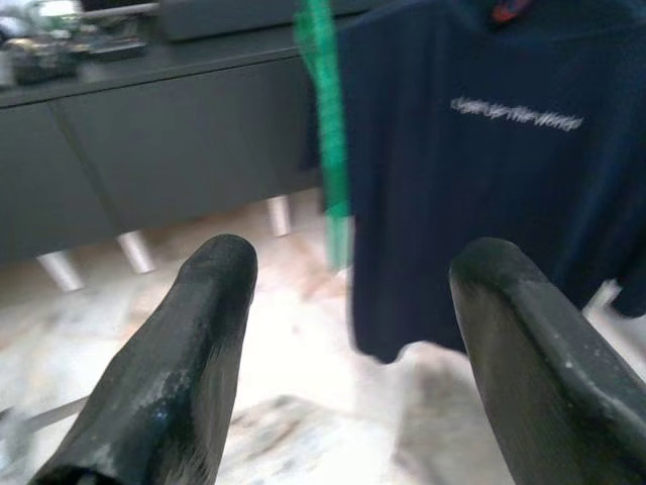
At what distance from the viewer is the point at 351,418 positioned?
801 millimetres

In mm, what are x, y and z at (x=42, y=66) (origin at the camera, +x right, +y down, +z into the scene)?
(-503, -320, 719)

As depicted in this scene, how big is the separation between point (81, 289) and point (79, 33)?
62.2cm

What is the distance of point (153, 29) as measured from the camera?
0.873 m

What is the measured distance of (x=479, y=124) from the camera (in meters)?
0.406

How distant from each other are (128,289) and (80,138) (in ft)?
1.438

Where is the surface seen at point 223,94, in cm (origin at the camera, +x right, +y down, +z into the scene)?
(-19.9, -29.8, 79.9)

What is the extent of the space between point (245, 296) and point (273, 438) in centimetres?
78.0

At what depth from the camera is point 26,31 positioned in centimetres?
88.6

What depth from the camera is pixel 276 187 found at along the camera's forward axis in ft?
3.200

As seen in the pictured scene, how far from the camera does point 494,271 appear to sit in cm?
8.4

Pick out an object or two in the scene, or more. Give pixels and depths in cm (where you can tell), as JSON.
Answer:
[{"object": "navy shirt", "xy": [504, 153], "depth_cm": 41.0}, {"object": "green hanger", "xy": [323, 112]}]

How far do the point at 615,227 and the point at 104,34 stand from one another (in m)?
0.935

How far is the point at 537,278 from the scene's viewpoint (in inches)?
3.07

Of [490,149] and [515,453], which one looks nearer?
[515,453]

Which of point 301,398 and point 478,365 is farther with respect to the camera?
point 301,398

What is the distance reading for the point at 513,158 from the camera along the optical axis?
1.339ft

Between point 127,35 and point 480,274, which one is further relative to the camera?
point 127,35
